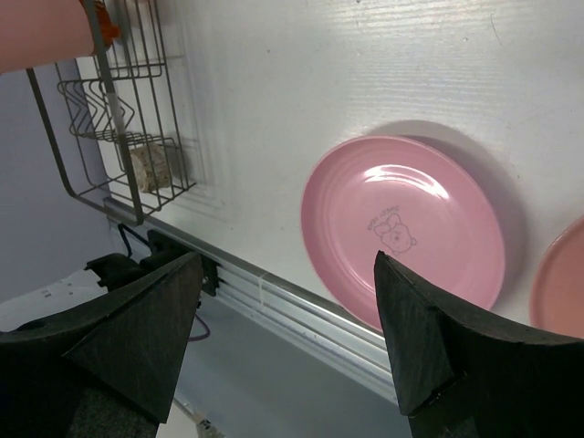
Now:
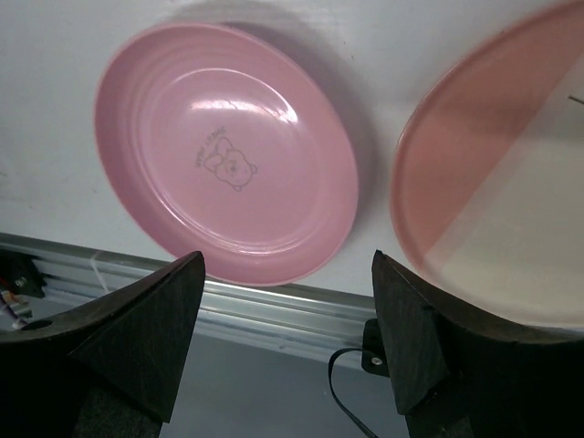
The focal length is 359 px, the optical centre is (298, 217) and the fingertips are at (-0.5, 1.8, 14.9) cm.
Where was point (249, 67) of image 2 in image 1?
[427, 169]
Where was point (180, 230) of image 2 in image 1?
[340, 275]
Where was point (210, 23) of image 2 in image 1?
[408, 138]
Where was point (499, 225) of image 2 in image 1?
out of view
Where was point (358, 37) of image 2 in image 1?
[525, 164]
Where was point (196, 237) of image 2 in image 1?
[351, 283]
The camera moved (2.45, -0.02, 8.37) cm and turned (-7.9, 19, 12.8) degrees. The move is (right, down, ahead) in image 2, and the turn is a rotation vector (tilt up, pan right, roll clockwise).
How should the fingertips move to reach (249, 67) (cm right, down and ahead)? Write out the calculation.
Match in image 1: (427, 169)
Lens distortion: small
With the camera's turn undone = (427, 169) rotated by (7.9, -19, -12.8) degrees = (287, 107)
Parallax in y = 107 - 67 = 40 px
Pixels from centre = 107 - 217 = -110 px
Depth = (focal length * move down - pixels from centre * move ahead) / parallax = (359 * (-0.02) - (-110) * 8.37) / 40 = (-7.18 - (-920.7)) / 40 = 913.52 / 40 = 22.8 cm
Right of the camera = (x - centre x) * depth / focal length = (249 - 298) * 22.8 / 359 = -3.1 cm
Down from the camera = (y - centre y) * depth / focal length = (67 - 217) * 22.8 / 359 = -9.5 cm
From the fingertips = (right, down, depth) - fingertips = (-3.1, -9.5, 22.8) - (-0.5, 1.8, 14.9) = (-2.6, -11.3, 7.9) cm
Would the fingertips close on that exact spot? no
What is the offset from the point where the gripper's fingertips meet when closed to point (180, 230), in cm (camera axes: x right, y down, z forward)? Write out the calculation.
Match in image 1: (340, 275)
Lens distortion: small
With the camera's turn undone = (340, 275) rotated by (7.9, -19, -12.8) degrees = (227, 228)
Parallax in x = 227 - 180 = 47 px
Pixels from centre = 227 - 298 = -71 px
Depth = (focal length * move right - pixels from centre * move ahead) / parallax = (359 * 2.45 - (-71) * 8.37) / 47 = (879.55 - (-594.27)) / 47 = 1473.82 / 47 = 31.4 cm
Right of the camera = (x - centre x) * depth / focal length = (180 - 298) * 31.4 / 359 = -10.3 cm
Down from the camera = (y - centre y) * depth / focal length = (230 - 217) * 31.4 / 359 = 1.1 cm
From the fingertips = (right, down, depth) - fingertips = (-10.3, 1.1, 31.4) - (-0.5, 1.8, 14.9) = (-9.8, -0.7, 16.5) cm
Would the fingertips close on that exact spot? no
